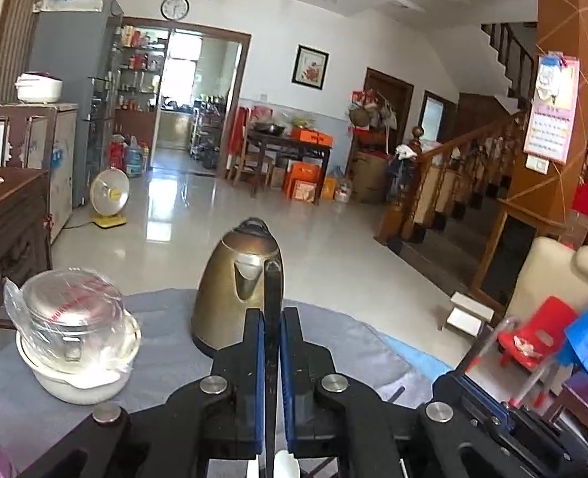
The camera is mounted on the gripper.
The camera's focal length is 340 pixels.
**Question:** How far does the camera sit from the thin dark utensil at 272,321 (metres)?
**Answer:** 0.12

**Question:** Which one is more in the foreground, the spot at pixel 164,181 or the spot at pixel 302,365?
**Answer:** spot at pixel 302,365

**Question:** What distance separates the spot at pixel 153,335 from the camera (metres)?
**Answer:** 0.55

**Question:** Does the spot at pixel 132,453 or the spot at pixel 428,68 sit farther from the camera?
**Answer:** spot at pixel 428,68

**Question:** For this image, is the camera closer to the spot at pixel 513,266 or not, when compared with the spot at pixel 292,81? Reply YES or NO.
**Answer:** YES

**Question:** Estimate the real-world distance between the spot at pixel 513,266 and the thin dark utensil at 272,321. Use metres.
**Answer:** 2.50

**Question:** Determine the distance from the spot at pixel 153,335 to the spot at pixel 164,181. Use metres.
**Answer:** 3.55

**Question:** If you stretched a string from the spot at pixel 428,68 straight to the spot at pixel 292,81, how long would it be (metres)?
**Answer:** 2.38

